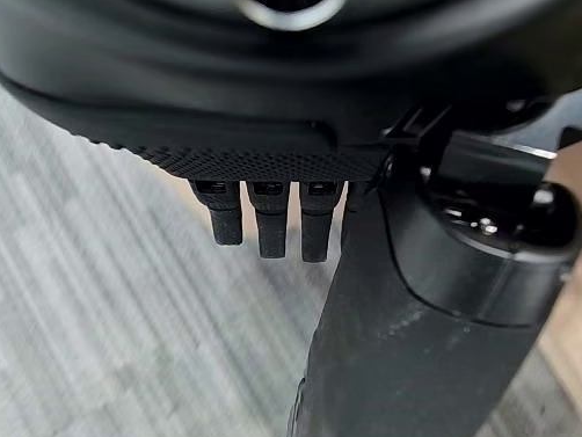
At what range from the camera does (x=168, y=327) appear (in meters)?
0.622

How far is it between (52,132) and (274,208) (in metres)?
0.723

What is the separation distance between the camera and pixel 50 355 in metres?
0.609

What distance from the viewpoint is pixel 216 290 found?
63.9 cm

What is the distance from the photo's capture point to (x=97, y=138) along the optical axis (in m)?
0.067

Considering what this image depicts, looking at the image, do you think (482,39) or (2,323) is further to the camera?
(2,323)

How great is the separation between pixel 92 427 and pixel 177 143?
2.326 ft

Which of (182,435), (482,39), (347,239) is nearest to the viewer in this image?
(482,39)

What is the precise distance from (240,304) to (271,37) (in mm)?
623

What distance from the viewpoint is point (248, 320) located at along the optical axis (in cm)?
62.7

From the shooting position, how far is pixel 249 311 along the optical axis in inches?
24.86

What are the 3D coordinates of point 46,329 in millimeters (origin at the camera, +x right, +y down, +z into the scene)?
(-427, 196, 619)

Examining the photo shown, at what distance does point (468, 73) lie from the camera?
0.045 m

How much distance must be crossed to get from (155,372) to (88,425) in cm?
13.7

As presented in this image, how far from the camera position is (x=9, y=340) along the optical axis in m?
0.614

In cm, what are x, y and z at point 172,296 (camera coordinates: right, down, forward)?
(-21.5, 14.1, 63.5)

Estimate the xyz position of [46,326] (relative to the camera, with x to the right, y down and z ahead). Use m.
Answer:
(-0.428, 0.190, 0.620)

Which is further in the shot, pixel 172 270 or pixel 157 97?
pixel 172 270

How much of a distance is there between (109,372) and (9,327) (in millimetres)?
193

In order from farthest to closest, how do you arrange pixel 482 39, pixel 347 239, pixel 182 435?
1. pixel 182 435
2. pixel 347 239
3. pixel 482 39

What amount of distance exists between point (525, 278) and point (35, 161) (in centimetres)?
83.0

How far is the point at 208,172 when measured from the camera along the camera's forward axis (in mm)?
86

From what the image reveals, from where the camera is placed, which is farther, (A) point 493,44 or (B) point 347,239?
(B) point 347,239
